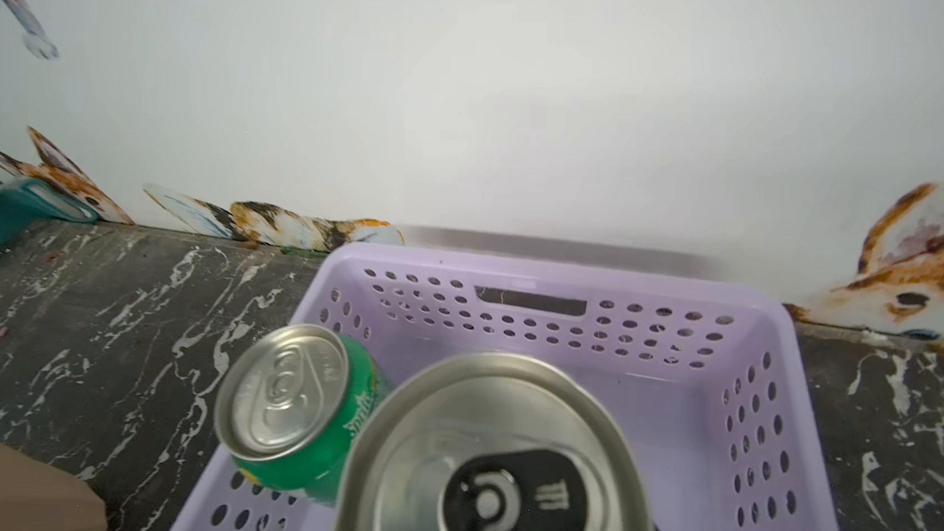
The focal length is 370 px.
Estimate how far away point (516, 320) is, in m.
0.247
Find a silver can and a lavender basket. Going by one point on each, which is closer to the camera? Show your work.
Silver can: at (495, 521), depth ≈ 7.2 cm
Lavender basket: at (680, 351), depth ≈ 22.5 cm
Comparison: 7.2 < 22.5
Answer: silver can
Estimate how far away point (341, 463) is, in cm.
15.2
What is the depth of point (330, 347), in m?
0.165
